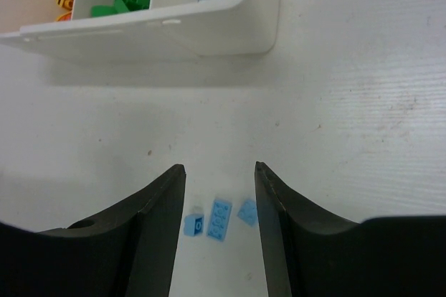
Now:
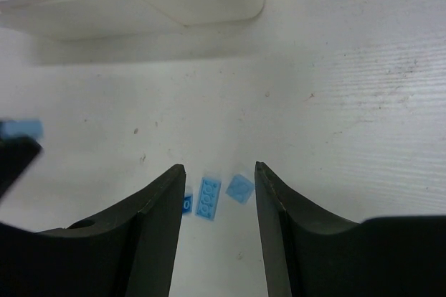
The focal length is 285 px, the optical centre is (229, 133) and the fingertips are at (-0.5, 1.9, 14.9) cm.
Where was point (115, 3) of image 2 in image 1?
[137, 38]
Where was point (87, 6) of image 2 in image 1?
[111, 39]
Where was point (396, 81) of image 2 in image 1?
[397, 117]
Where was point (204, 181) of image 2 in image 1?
[215, 203]
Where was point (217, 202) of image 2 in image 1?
[228, 224]
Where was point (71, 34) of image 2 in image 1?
[89, 59]
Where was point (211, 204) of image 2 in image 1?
[222, 226]
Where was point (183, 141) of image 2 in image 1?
[196, 164]
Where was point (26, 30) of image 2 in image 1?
[48, 54]
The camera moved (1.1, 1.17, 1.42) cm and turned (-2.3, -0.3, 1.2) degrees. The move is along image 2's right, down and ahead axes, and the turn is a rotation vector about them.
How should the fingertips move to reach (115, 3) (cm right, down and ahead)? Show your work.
In image 1: (137, 38)
Lens distortion: small
Without the rotation = (137, 38) rotated by (2.3, 0.3, -1.2) degrees = (135, 27)
Parallax in y = 27 − 3 = 24 px
Pixels from centre = 27 − 133 = -106 px
Depth = (focal length × move down − pixels from centre × move ahead) / parallax = (285 × 1.17 − (-106) × 1.42) / 24 = (333.45 − (-150.52)) / 24 = 483.97 / 24 = 20.2 cm
Right of the camera = (x − centre x) × depth / focal length = (115 − 229) × 20.2 / 285 = -8.1 cm
Down from the camera = (y − centre y) × depth / focal length = (3 − 133) × 20.2 / 285 = -9.2 cm
Offset = (right, down, depth) − fingertips = (-8.1, -9.2, 20.2) − (-0.5, 1.9, 14.9) = (-7.6, -11.1, 5.3) cm
Would closing now pinch that exact spot? no
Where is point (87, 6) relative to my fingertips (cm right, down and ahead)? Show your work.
In image 1: (111, 39)
Lens distortion: small
Without the rotation = (111, 39) rotated by (2.3, 0.3, -1.2) degrees = (109, 29)
Parallax in y = 29 − 6 = 23 px
Pixels from centre = 29 − 133 = -104 px
Depth = (focal length × move down − pixels from centre × move ahead) / parallax = (285 × 1.17 − (-104) × 1.42) / 23 = (333.45 − (-147.68)) / 23 = 481.13 / 23 = 20.9 cm
Right of the camera ≈ -10.6 cm
Down from the camera ≈ -9.4 cm
Offset = (right, down, depth) − fingertips = (-10.6, -9.4, 20.9) − (-0.5, 1.9, 14.9) = (-10.1, -11.3, 6.0) cm
Would closing now pinch that exact spot? no
